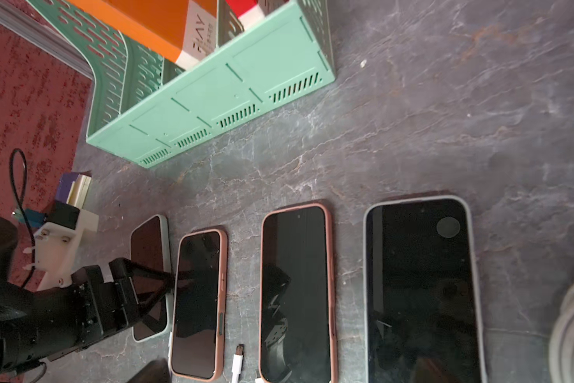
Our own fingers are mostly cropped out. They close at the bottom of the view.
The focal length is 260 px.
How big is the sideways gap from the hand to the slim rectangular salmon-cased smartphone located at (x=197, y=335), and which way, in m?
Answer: From here, 0.102 m to the left.
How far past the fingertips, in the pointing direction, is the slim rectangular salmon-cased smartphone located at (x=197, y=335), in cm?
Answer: 14.7 cm along the approach axis.
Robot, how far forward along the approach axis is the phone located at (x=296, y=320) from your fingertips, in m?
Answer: 0.114 m in the pointing direction.
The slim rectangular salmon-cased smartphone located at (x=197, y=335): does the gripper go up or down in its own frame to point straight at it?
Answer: It's down.
